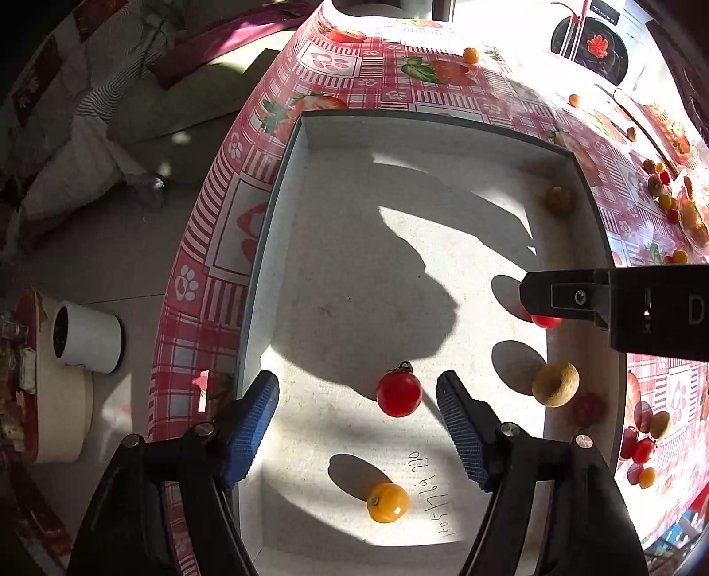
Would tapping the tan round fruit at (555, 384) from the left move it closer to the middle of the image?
no
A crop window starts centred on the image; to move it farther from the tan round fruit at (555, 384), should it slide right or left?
left
